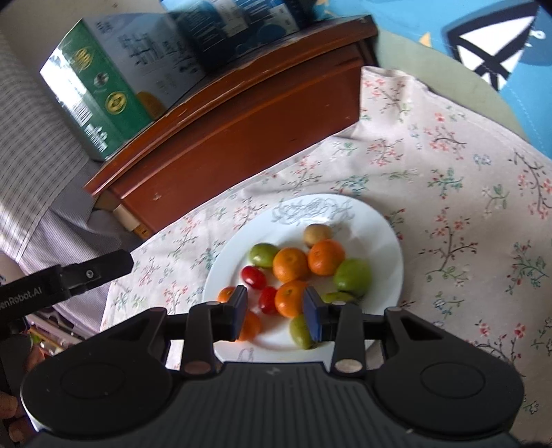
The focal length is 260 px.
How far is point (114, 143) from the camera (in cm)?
29.9
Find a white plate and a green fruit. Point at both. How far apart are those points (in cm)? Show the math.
White plate: at (363, 232), depth ≈ 23.1 cm
Green fruit: at (353, 274), depth ≈ 18.7 cm
Offset in the image plane ≈ 3.9 cm
Depth offset = 23.1 - 18.7 = 4.4 cm
Total distance = √(offset in the image plane² + depth offset²) = √(3.9² + 4.4²) = 5.9 cm
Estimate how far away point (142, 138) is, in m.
0.294
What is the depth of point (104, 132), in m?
0.284
